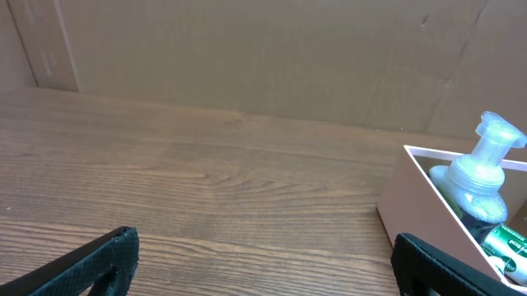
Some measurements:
hmm, the bottle @ (x=469, y=181)... left of my hand or right? Reply in plain English. Right, I think.
Depth of the bottle @ (x=469, y=181) from the viewer in m? Reply in plain English. Depth: 0.245 metres.
